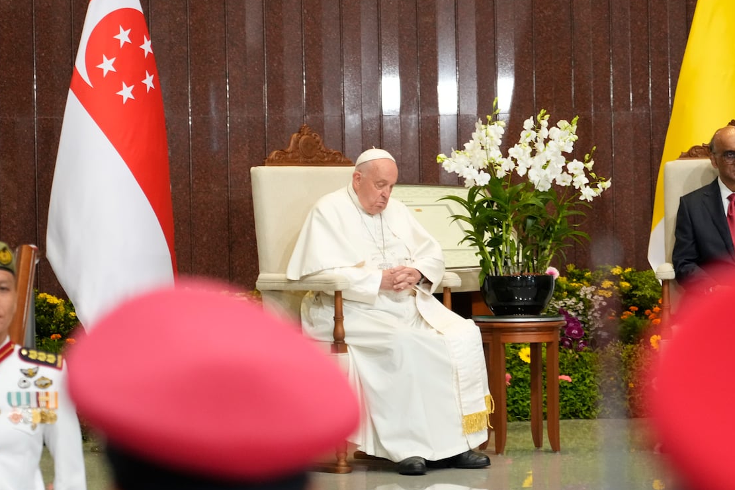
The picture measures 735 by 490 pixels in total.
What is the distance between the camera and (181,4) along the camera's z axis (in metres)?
17.2

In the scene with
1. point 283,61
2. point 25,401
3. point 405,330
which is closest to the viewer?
point 25,401

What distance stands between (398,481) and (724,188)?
2.42 meters

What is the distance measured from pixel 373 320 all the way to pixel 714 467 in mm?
10240

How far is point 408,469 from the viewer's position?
11.0 m

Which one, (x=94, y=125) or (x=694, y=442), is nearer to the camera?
(x=694, y=442)

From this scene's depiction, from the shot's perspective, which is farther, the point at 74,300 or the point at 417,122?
the point at 417,122

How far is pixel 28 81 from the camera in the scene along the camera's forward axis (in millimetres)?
16926

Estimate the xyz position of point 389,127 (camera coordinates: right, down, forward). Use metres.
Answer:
(0.17, -0.92, 17.65)

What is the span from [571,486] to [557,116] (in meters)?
8.39

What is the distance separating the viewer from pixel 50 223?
13329 millimetres

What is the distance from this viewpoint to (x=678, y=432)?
1162 millimetres

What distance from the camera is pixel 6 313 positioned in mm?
5270

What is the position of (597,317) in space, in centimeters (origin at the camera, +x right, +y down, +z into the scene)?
(165, 52, 1614)

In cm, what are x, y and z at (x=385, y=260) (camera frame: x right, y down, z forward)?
(9, 8, 1196)

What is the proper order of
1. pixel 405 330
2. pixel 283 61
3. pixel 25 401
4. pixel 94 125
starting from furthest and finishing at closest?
pixel 283 61 > pixel 94 125 > pixel 405 330 > pixel 25 401

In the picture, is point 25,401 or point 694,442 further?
point 25,401

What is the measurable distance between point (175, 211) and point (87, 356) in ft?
51.7

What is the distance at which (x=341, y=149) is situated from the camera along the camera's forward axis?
1772 centimetres

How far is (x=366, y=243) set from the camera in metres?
11.9

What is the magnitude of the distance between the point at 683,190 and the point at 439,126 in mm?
5647

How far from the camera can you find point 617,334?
2.33 m

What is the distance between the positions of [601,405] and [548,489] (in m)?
8.34
